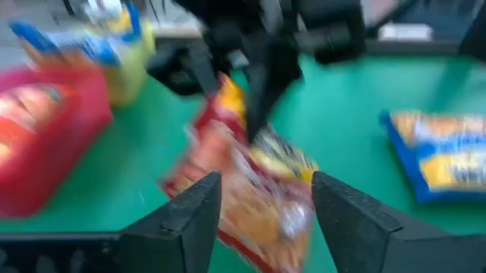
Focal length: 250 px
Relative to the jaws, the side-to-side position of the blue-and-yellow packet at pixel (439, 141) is 179 mm right.
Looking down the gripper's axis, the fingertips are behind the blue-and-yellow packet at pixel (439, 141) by 127 mm.
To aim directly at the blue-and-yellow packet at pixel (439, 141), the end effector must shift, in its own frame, down.
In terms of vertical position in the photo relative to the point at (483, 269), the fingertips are further up.
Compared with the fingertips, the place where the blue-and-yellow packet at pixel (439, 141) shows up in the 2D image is higher.
